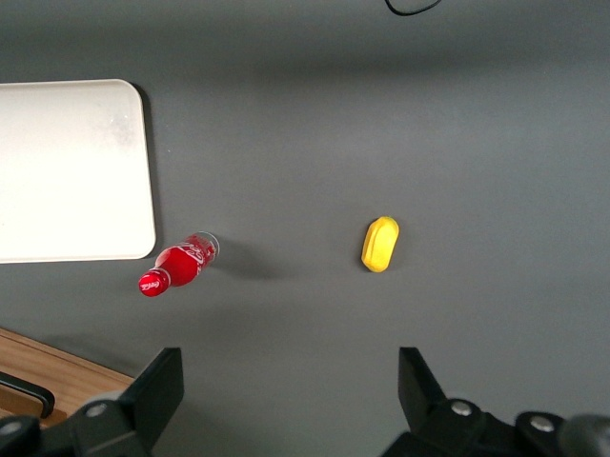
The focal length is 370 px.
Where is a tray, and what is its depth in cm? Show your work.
Position in the image: (71, 171)
Endpoints: (72, 81), (78, 260)
Apparent span = sqrt((78 - 72)^2 + (260 - 81)^2) = 179 px
True span ≈ 27.2 cm
Depth = focal length * true span / apparent span = 370 * 27.2 / 179 = 56.2 cm
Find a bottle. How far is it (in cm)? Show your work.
Position in the image: (177, 267)
Endpoints: (164, 250), (193, 280)
Apparent span = sqrt((193 - 164)^2 + (280 - 250)^2) = 42 px
True span ≈ 5.3 cm
Depth = focal length * true span / apparent span = 370 * 5.3 / 42 = 46.7 cm
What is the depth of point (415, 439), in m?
0.076
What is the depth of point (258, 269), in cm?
57.9
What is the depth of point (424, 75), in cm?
53.3
